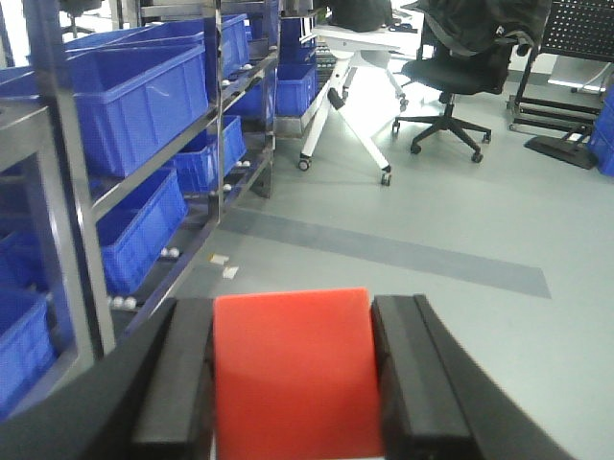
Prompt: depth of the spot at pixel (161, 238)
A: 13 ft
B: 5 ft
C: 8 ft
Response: B

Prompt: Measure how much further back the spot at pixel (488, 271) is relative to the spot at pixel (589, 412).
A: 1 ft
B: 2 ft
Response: B

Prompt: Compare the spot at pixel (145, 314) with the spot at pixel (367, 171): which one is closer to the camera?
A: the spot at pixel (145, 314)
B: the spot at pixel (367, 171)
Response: A

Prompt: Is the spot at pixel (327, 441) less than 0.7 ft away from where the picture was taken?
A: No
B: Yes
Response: B

